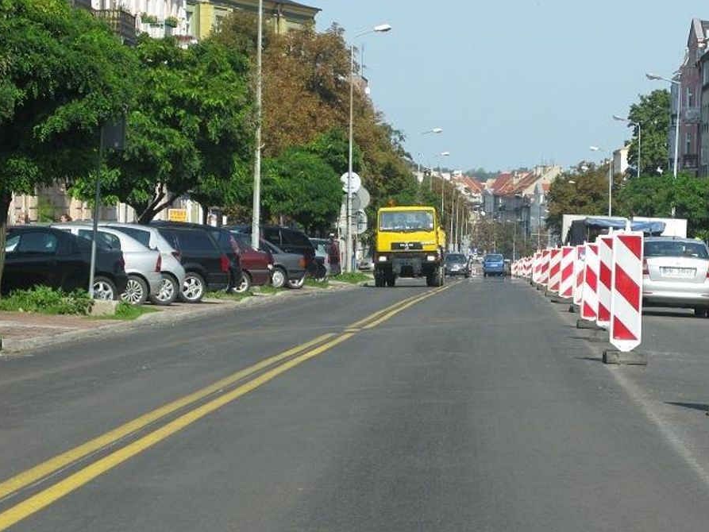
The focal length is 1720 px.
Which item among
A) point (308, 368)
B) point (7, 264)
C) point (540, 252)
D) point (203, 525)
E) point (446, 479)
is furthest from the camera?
point (540, 252)

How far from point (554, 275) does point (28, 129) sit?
61.3ft

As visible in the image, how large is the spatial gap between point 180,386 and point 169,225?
2135cm

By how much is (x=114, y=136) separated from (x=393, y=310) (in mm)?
7582

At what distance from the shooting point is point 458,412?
42.7 ft

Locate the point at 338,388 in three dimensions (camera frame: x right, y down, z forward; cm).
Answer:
(-14, 107, 1496)

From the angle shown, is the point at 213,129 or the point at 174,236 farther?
the point at 213,129

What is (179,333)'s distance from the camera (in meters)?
25.2

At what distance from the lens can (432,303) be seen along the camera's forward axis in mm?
37876

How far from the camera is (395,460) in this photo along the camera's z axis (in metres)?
10.3

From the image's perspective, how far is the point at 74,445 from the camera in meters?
10.9

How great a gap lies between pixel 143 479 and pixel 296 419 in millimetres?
3063

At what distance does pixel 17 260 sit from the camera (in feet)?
99.3

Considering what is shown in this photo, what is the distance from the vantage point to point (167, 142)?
41.5m

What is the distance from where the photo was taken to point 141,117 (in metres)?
40.9

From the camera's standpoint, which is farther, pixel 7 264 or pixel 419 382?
pixel 7 264

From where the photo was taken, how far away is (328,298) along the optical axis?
42.9 meters

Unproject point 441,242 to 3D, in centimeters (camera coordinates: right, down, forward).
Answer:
(305, -82, 5996)

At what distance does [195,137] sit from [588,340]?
2182cm

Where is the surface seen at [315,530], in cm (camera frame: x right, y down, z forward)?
(-18, 123, 794)

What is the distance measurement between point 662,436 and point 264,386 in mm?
4579

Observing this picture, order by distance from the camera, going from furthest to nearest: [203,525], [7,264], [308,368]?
[7,264] > [308,368] > [203,525]

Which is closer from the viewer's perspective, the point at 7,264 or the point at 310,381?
the point at 310,381
